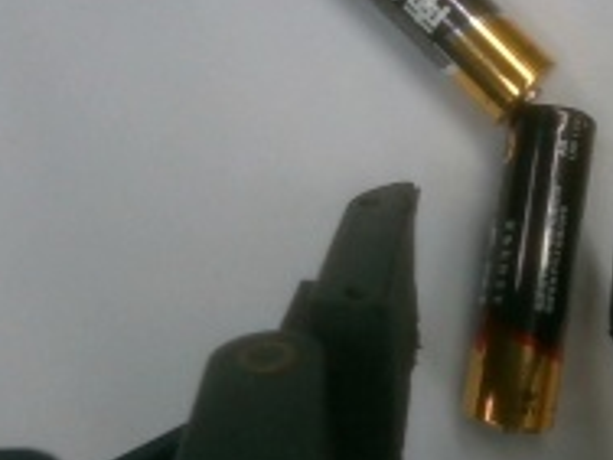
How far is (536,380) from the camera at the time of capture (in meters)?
0.10

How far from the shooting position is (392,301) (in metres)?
0.07

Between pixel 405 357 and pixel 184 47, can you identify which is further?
pixel 184 47

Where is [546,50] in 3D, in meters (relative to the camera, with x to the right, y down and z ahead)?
(0.041, -0.031, 0.114)

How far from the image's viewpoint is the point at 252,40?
0.403 ft

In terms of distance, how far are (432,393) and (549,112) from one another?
4.8 cm

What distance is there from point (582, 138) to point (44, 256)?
8.8cm

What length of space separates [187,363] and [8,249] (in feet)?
0.12

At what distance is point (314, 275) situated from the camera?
0.386 ft

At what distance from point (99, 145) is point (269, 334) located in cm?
6.6

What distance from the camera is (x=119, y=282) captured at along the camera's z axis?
0.404ft

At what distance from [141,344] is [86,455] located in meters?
0.02

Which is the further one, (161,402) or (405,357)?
(161,402)

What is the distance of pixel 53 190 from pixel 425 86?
0.209 feet

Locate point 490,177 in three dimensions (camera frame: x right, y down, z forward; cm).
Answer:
(3.0, -0.9, 11.4)

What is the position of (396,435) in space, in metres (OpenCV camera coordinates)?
(0.010, 0.022, 0.076)

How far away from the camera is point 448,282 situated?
0.11 m

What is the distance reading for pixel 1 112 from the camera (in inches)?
5.09

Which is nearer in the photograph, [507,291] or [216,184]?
[507,291]

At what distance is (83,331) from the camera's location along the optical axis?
123 mm

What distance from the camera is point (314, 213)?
11.9cm
